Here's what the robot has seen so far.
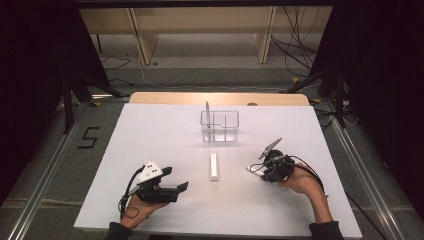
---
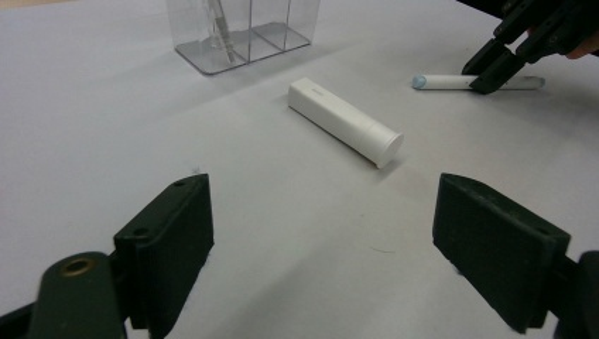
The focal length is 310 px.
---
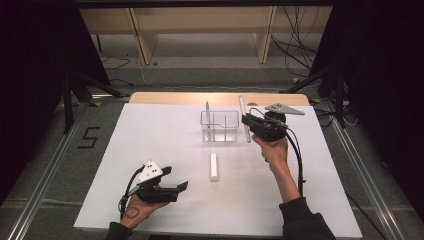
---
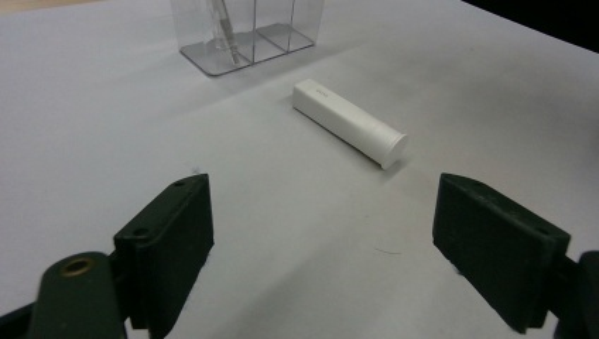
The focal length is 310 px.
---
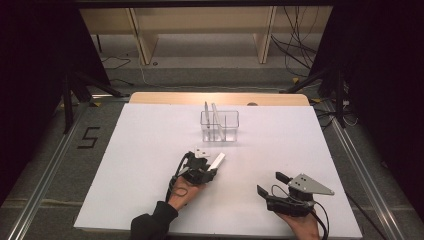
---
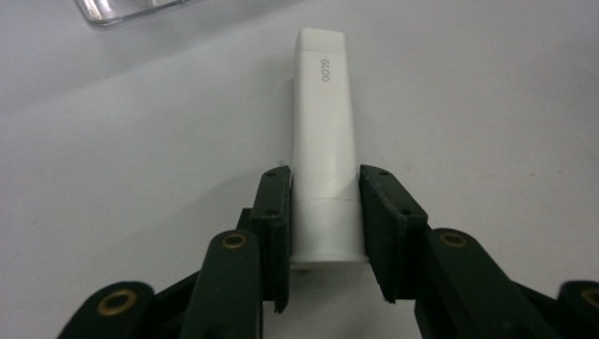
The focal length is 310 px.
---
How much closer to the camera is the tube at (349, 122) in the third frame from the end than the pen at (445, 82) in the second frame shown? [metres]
0.077 m
